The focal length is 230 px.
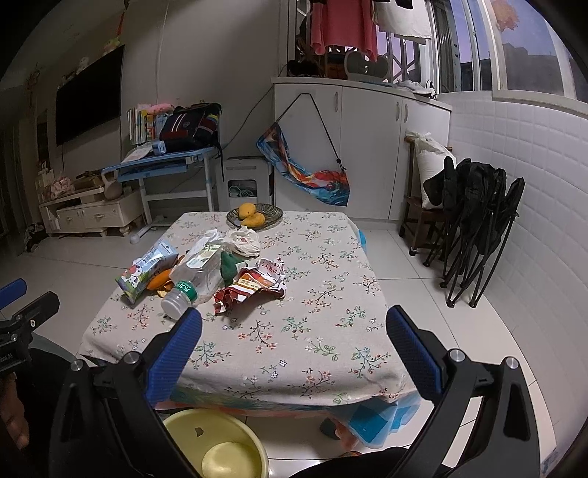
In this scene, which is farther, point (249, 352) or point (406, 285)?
point (406, 285)

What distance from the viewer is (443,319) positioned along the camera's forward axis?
0.792 meters

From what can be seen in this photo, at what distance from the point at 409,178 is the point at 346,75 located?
876 mm

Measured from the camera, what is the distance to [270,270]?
0.371 m

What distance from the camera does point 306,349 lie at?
26.1 centimetres

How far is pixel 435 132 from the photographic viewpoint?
1.145 meters

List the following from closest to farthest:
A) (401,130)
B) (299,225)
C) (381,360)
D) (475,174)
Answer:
(381,360) → (299,225) → (475,174) → (401,130)

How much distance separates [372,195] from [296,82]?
85.9cm

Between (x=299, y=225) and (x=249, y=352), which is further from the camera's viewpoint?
(x=299, y=225)

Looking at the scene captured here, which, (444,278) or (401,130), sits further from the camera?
(401,130)

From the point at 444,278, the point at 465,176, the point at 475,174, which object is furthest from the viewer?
the point at 444,278

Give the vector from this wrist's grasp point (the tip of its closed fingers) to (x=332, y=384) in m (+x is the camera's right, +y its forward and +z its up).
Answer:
(0.045, 0.101, -0.127)

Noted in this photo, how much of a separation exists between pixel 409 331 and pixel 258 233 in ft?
1.597

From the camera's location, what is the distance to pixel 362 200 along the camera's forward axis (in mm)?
1418

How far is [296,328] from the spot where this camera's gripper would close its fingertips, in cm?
17.9

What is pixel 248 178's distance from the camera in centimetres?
135.8

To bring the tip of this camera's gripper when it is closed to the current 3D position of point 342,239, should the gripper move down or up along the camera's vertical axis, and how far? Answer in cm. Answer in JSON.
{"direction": "up", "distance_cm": 5.5}

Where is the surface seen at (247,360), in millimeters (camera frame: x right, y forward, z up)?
(-56, 245, -137)

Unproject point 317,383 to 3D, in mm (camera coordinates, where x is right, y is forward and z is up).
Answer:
(27, 229, -160)

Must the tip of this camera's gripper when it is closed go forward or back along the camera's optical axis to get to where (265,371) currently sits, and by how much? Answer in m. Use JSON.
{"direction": "forward", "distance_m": 0.103}

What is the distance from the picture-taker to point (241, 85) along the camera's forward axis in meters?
1.241

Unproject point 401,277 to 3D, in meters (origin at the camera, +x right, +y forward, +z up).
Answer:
(0.556, 1.065, -0.158)

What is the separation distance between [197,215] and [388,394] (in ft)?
2.109

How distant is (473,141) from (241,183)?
1487mm

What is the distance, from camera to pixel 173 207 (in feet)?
5.443

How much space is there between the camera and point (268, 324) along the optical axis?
0.301m

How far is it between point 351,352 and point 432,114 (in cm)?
154.4
